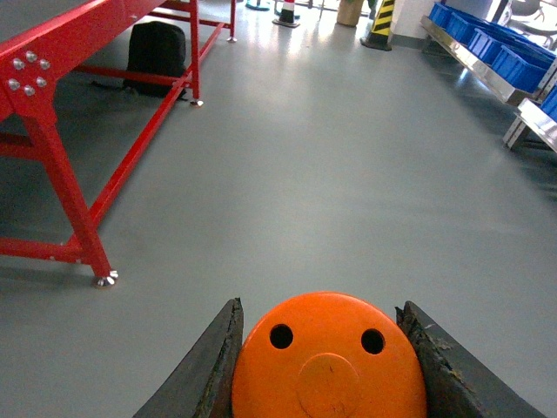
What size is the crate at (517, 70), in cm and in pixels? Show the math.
Physical span ≈ 36.5 cm
Opposite edges: (496, 57), (539, 83)
Apparent span = √((539 − 496)² + (83 − 57)²) = 50 px
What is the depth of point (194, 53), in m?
2.04
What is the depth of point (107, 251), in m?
1.31
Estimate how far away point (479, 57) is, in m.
2.71
